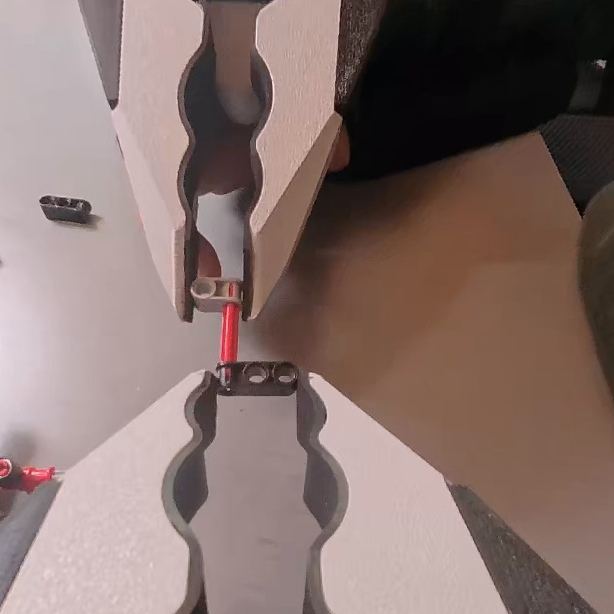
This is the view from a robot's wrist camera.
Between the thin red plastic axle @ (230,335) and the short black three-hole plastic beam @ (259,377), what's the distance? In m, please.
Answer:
0.017 meters
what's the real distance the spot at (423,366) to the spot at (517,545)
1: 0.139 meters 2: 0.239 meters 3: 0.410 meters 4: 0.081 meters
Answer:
1
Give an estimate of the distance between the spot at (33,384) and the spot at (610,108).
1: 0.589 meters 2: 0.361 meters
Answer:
2
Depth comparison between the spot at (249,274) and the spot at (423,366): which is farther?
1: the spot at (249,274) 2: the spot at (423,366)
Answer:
2
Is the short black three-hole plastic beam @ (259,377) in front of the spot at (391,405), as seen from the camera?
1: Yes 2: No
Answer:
1
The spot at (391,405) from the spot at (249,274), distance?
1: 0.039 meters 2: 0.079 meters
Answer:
2
